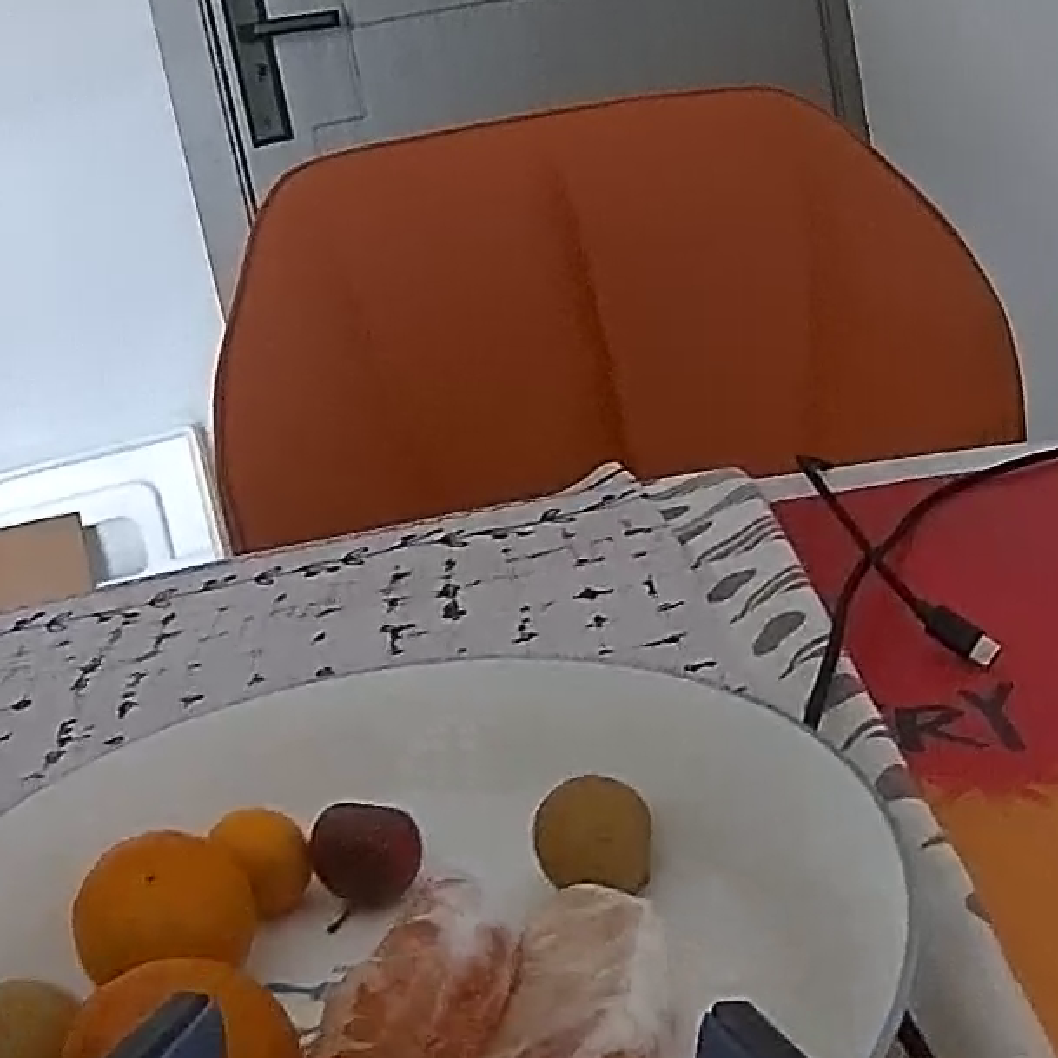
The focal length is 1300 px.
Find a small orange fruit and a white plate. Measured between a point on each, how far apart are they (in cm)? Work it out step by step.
Small orange fruit: at (171, 895), depth: about 25.8 cm
White plate: at (779, 886), depth: about 23.8 cm
Offset across the image: about 11.9 cm
Depth offset = 25.8 - 23.8 = 2.0 cm
Straight-line distance = sqrt(offset across the image^2 + depth offset^2) = sqrt(11.9^2 + 2.0^2) = 12.1 cm
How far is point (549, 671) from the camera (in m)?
0.31
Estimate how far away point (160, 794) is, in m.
0.31
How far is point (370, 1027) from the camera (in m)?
0.21
